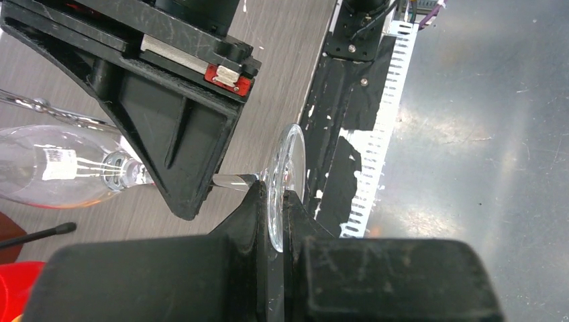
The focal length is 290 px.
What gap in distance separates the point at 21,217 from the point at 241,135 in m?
0.460

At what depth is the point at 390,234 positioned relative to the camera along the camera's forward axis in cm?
38.6

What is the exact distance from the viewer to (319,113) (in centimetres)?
43.8

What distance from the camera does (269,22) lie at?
1.586 ft

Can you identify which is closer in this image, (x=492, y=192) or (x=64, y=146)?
(x=64, y=146)

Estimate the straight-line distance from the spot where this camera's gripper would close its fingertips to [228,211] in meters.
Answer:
0.316

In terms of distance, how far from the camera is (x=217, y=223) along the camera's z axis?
450mm

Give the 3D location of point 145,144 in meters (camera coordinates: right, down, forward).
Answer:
(-0.072, -0.009, 0.148)

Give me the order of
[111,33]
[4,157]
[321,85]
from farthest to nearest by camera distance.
[321,85] > [4,157] > [111,33]

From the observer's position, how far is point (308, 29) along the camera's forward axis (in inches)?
18.30

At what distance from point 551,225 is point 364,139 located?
0.802 ft

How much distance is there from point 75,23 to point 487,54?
46.6 centimetres

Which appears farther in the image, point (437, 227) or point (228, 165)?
point (228, 165)

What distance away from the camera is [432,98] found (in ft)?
1.316

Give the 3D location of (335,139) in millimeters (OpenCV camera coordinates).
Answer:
(74, -32, 426)

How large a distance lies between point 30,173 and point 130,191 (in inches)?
13.86

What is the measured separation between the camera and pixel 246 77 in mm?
126

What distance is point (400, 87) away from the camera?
0.414 m

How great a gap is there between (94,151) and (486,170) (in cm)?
42.5

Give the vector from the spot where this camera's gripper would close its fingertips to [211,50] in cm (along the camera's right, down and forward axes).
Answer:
(-2.5, -6.2, -3.6)

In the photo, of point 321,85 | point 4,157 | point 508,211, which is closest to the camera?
point 4,157

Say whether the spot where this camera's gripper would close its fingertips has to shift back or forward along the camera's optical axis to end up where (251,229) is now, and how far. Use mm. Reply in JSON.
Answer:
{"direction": "back", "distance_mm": 59}

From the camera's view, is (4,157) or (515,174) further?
(515,174)

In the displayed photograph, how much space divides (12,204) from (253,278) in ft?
2.354

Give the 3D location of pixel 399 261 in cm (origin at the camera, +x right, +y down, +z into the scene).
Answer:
(1.3, 1.1, 3.3)

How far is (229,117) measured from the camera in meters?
0.132

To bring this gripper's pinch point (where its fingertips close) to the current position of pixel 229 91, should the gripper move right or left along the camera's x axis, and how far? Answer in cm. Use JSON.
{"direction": "left", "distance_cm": 2.1}
